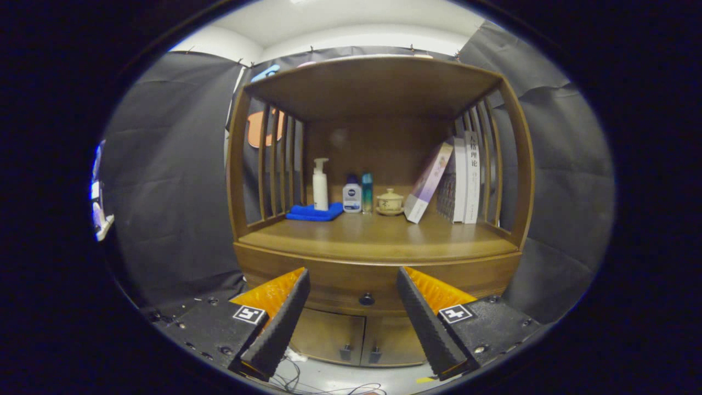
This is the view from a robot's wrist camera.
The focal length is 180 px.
Prompt: What's the camera's distance to the blue cloth at (314,213)? Round it. Spell it out.
Response: forty-eight centimetres

Prompt: What's the camera's distance to the lidded ceramic cup at (390,201)? Round it. Spell it out.
Response: fifty centimetres

Prompt: What's the camera's distance to the closed drawer at (351,290)? Round it. Spell it out.
Response: twenty-five centimetres

Prompt: What's the camera's distance to the white pump bottle at (320,185)? Round it. Spell it out.
Response: fifty-four centimetres

Prompt: What's the camera's distance to the point at (469,306)? Round it. Spell it out.
Response: six centimetres

Prompt: What's the camera's distance to the point at (216,171)? Round it. Spell it out.
Response: eighty-five centimetres

Prompt: At what distance from the camera does the point at (437,210) appear? Round it. Spell it out.
Response: fifty-three centimetres

Prompt: Compare the point at (372,306) with the point at (310,148): which one is closer to the camera?
Response: the point at (372,306)

